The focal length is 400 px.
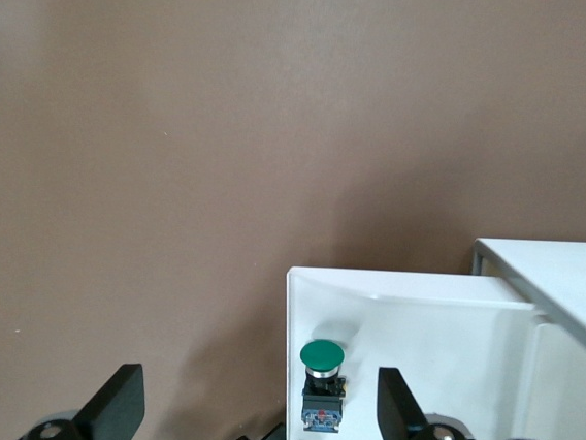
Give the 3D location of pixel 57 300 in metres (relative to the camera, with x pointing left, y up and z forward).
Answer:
(0.287, -0.097, 0.478)

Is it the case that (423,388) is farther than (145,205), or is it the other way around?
(145,205)

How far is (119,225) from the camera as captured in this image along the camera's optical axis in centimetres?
44.5

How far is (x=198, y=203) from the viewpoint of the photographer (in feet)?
1.409

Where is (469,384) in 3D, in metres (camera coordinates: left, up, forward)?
(-0.156, -0.146, 0.347)

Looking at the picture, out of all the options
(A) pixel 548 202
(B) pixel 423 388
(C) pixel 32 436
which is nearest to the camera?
(C) pixel 32 436

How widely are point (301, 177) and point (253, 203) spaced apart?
0.059 m

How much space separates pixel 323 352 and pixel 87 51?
0.374 meters

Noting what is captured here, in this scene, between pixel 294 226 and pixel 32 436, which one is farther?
pixel 294 226

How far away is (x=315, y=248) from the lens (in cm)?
42.7

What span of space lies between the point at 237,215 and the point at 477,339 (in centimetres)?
25.7

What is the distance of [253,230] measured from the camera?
43.0 centimetres

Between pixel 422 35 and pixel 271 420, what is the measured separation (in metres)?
0.457

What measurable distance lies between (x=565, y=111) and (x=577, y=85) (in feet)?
0.075

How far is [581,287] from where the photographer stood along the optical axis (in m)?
0.275

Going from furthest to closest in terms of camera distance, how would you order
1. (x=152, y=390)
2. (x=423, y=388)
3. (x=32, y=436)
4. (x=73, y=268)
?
(x=152, y=390) > (x=73, y=268) > (x=423, y=388) > (x=32, y=436)

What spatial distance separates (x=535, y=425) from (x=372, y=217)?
23.4cm

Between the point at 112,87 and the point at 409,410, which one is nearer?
the point at 409,410

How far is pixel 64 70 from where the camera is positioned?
1.346 ft

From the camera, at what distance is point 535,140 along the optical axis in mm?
378

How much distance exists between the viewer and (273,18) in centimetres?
37.7

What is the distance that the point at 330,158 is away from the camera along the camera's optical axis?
40.3 centimetres

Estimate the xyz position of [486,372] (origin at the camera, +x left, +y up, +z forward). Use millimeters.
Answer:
(-167, -132, 340)
